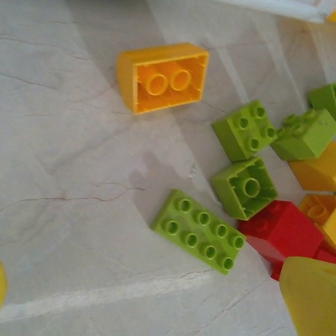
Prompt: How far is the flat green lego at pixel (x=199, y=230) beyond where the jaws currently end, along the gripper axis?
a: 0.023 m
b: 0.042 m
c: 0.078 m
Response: c

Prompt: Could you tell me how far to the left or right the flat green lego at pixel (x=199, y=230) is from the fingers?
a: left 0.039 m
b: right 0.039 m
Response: b

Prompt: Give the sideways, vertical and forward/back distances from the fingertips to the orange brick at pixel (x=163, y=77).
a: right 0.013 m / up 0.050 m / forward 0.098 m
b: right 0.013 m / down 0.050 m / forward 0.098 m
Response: a

